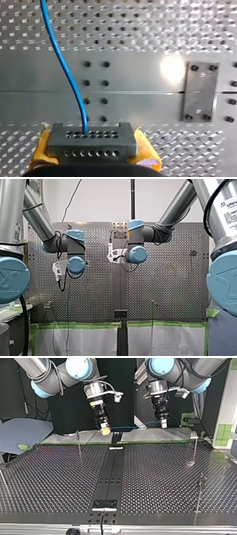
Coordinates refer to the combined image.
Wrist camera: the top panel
How wide should I open the fingers to get around the metal plate at <201, 92>?

4.9 centimeters

What length does the metal plate at <201, 92> have?

9.7 centimeters

